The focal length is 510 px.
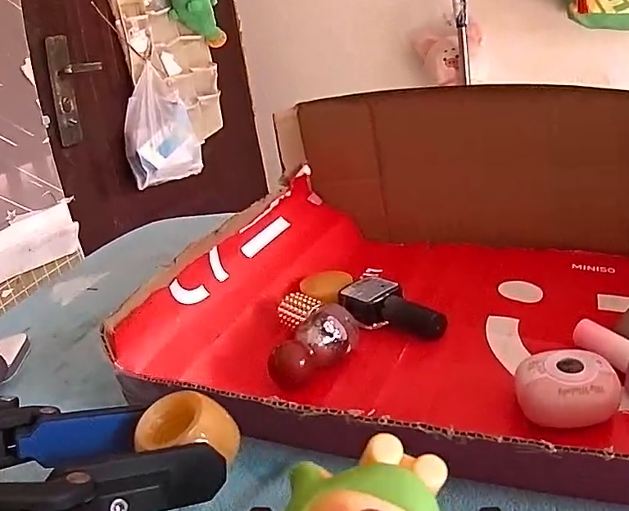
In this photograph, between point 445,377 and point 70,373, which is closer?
point 445,377

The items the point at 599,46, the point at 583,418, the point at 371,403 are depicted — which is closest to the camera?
the point at 583,418

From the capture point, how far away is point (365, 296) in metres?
0.31

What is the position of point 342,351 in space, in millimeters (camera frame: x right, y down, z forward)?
(16, 54, 280)

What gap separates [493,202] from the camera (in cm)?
39.0

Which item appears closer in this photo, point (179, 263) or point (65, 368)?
point (179, 263)

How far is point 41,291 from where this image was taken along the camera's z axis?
56.8 cm

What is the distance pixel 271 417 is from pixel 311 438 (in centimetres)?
2.1

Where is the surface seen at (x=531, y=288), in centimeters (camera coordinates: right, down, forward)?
(15.2, 1.8, 33.2)

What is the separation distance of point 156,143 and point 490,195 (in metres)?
0.92

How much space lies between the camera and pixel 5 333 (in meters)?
0.47

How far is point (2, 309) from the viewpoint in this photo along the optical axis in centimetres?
79.3

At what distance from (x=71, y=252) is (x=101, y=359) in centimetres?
66.3

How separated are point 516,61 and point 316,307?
121.1 centimetres

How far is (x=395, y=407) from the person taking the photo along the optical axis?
0.24 meters

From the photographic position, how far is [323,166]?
0.45 m

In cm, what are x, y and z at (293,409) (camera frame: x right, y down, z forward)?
(-0.9, 6.2, 19.8)

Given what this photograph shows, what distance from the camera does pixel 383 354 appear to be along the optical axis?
282 millimetres

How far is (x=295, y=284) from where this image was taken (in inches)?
14.57

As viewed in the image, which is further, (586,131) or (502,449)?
(586,131)

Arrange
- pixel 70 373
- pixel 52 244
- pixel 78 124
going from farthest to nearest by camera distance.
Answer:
pixel 78 124
pixel 52 244
pixel 70 373

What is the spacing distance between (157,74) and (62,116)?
0.934ft

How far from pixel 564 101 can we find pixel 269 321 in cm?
26.8
